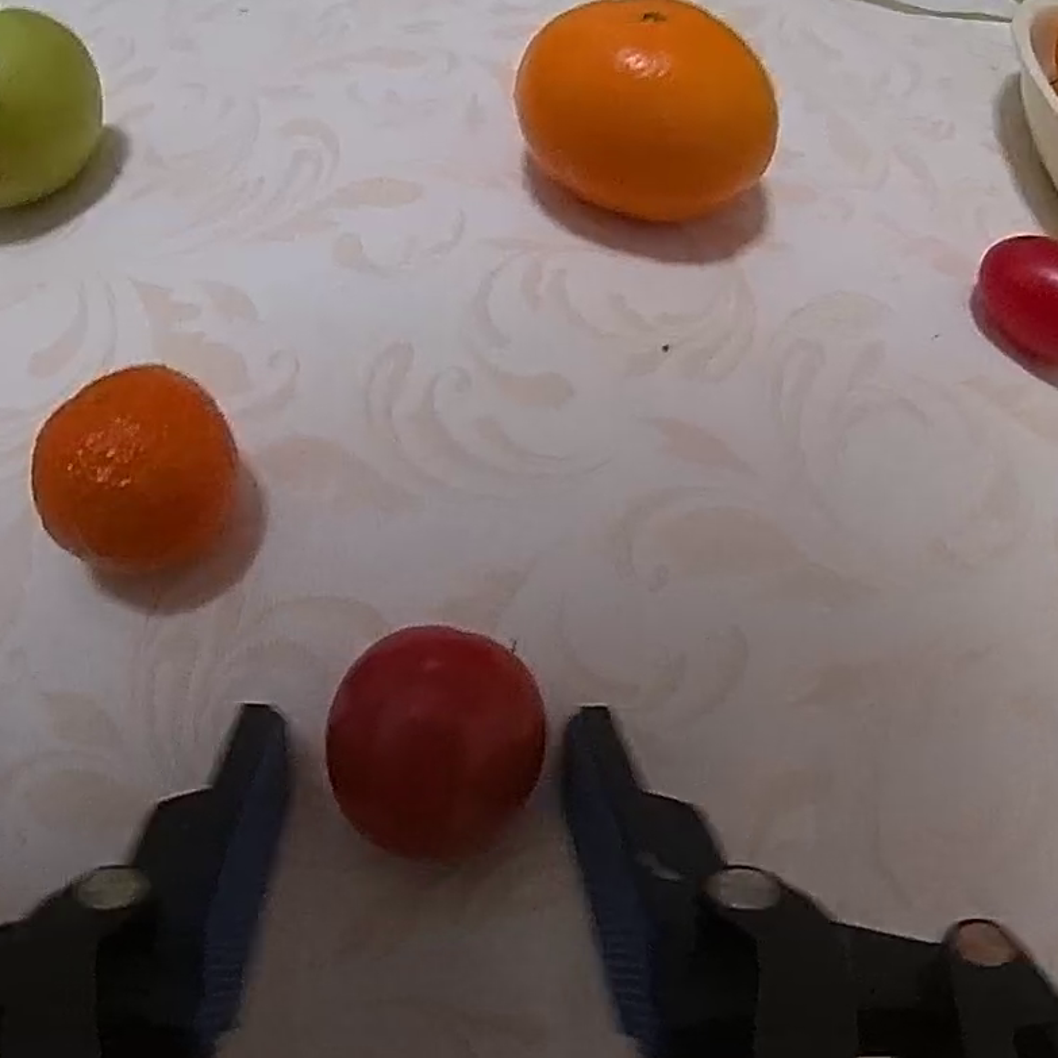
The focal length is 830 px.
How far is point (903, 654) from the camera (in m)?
0.130
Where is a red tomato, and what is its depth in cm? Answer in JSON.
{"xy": [435, 719], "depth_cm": 10.5}
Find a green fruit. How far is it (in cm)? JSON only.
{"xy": [8, 103], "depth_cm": 15.8}
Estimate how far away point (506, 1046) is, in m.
0.107
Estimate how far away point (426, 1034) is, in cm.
10.9
